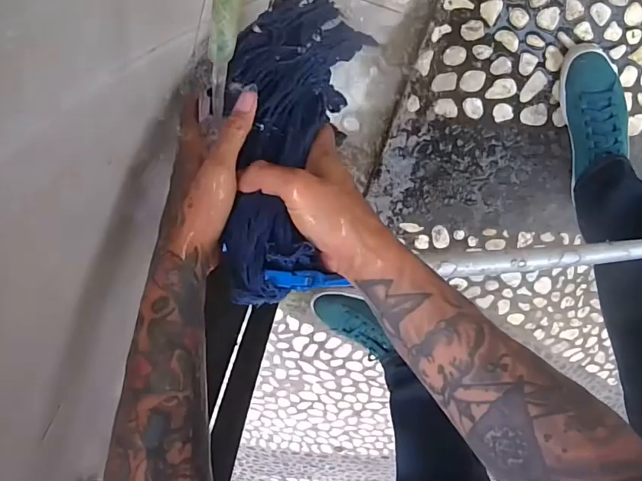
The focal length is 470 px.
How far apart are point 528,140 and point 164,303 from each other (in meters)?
0.584

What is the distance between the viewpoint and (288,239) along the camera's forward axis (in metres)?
0.336

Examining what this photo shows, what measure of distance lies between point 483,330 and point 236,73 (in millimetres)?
293

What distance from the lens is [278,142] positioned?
37.3 centimetres

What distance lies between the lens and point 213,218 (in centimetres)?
34.9

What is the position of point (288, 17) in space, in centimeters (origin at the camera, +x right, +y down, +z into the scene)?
(-3.7, -22.3, 43.8)

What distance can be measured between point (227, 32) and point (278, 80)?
6.51 inches

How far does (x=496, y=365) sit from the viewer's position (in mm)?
275

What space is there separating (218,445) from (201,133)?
37.9 centimetres

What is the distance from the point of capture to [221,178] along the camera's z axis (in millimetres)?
343

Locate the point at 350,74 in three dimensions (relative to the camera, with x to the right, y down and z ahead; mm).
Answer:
(42, -255, 689)

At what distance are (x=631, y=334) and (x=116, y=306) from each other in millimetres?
578

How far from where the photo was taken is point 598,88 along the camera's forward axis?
55.1cm

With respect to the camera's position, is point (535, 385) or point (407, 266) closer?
point (535, 385)

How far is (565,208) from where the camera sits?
71.9cm

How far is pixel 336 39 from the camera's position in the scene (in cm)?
45.0

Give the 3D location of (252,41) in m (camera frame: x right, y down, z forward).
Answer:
(-0.068, -0.183, 0.409)

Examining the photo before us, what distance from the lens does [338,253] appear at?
33.7 cm

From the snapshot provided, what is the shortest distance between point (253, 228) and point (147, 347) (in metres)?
0.116
